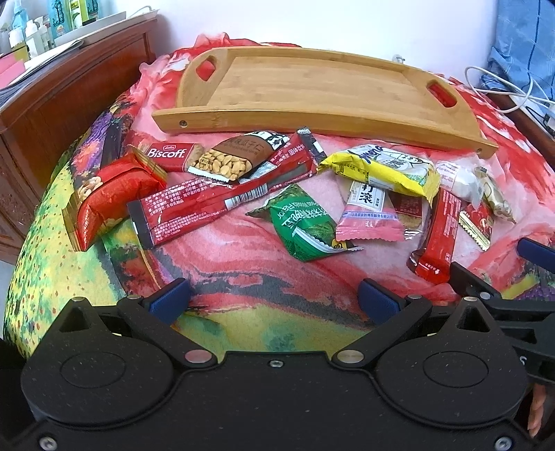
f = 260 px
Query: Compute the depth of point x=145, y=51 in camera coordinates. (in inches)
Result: The depth is 18 in.
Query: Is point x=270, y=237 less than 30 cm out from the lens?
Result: yes
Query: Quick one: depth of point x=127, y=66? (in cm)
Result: It's about 40 cm away.
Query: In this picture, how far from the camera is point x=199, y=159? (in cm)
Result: About 20 cm.
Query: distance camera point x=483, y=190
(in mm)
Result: Point x=483, y=190 sits about 189 mm away.
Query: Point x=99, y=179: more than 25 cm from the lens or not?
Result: no
